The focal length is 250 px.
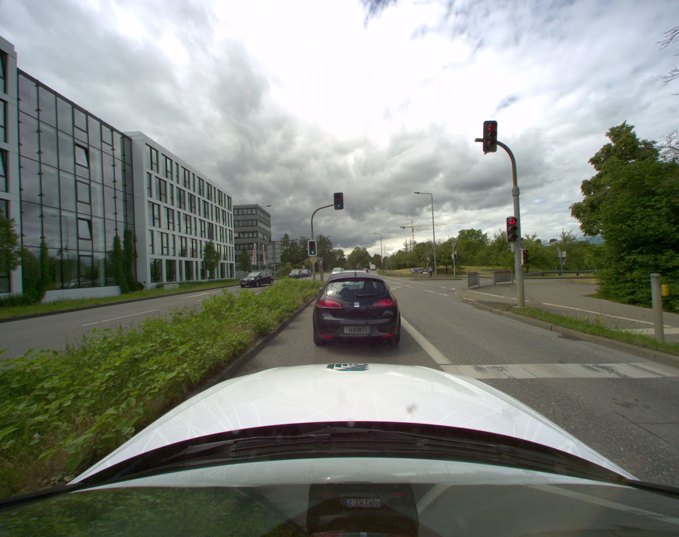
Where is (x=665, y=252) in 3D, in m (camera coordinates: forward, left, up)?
(8.12, -10.26, 0.44)

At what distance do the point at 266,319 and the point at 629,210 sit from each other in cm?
1312

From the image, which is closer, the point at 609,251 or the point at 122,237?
the point at 609,251

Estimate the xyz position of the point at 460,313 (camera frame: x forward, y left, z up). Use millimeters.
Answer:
(8289, -3796, -1509)

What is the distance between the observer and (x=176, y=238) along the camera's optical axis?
3607 centimetres

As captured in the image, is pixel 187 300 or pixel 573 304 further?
pixel 187 300

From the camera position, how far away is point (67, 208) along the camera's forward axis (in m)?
26.4

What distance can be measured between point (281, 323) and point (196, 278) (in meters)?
41.3

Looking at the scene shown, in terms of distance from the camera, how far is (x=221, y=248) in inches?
1948

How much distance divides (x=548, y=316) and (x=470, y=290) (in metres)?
9.42

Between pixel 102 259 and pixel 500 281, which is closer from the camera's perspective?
pixel 500 281

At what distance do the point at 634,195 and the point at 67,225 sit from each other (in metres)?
43.4

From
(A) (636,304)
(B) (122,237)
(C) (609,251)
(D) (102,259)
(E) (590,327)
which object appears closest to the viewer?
(E) (590,327)

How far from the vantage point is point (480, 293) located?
13.7 meters

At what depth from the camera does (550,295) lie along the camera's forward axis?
12.3 m

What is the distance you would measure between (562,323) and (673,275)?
5902 millimetres

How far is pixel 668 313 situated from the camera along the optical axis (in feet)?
25.5

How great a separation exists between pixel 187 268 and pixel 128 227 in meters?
9.81

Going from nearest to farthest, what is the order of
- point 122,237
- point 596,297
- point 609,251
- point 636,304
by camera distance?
point 636,304 → point 609,251 → point 596,297 → point 122,237

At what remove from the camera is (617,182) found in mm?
9765

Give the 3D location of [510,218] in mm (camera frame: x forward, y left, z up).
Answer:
(8433, -5517, 1604)

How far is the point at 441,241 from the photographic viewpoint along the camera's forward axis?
1887 inches

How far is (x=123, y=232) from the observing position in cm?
3036
